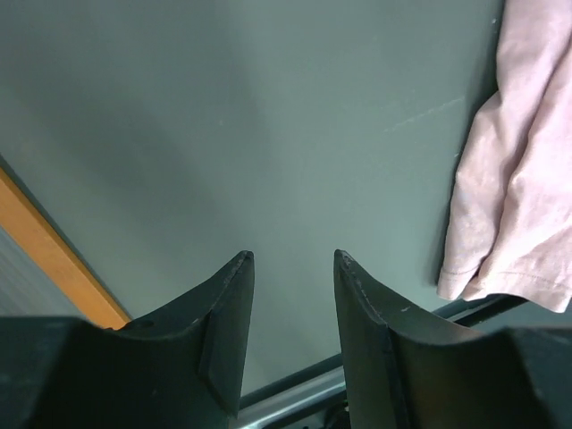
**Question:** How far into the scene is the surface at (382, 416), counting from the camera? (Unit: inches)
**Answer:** Around 2.9 in.

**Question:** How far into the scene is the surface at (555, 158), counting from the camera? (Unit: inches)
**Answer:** Around 10.8 in.

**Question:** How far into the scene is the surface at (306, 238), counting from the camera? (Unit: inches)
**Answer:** Around 10.9 in.

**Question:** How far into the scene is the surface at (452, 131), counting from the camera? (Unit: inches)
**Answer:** Around 10.3 in.

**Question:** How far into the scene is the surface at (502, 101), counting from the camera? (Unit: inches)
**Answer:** Around 9.5 in.

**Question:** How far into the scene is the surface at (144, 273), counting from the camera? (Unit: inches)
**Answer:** Around 10.5 in.

